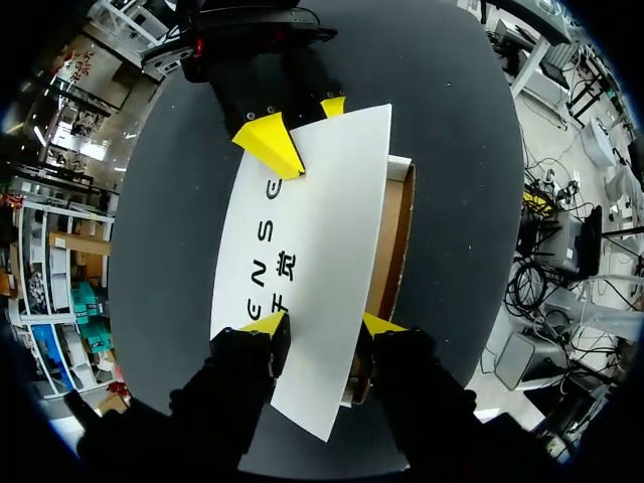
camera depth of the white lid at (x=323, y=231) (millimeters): 100
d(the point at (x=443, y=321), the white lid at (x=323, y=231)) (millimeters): 140
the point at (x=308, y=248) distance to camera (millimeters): 104
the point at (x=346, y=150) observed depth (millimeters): 103
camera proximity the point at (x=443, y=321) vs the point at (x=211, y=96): point at (x=443, y=321)
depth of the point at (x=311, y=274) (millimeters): 100
